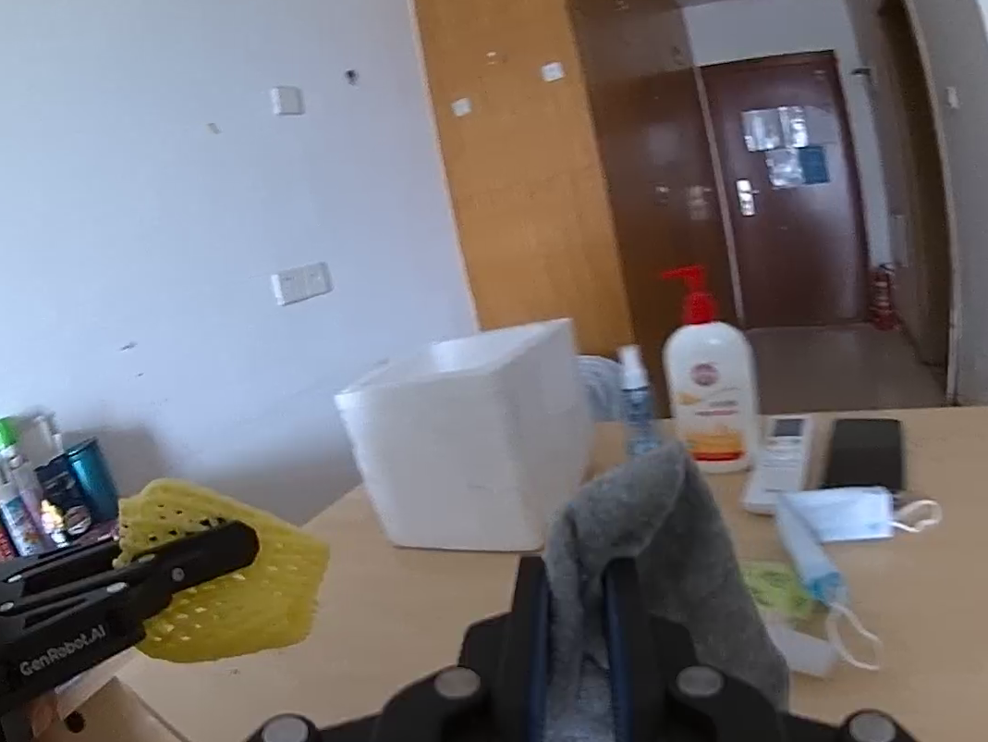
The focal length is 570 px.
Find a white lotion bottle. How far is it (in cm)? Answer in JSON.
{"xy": [710, 359], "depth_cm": 49.7}
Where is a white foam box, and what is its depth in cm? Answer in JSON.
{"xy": [469, 434], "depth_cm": 44.2}
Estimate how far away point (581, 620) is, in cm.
11.0
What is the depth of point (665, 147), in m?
2.45
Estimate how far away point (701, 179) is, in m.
3.18
